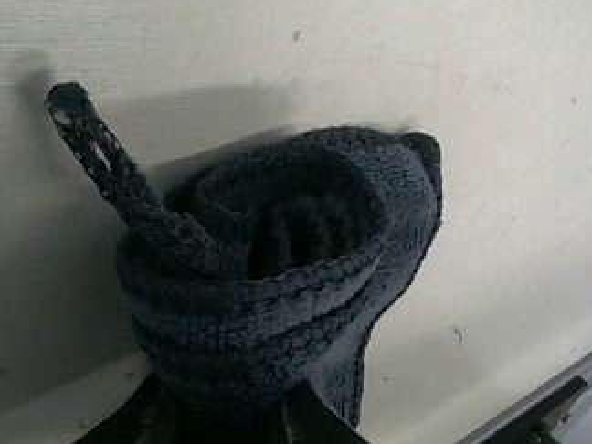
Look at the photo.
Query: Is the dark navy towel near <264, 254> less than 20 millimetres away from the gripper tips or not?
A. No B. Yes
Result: A
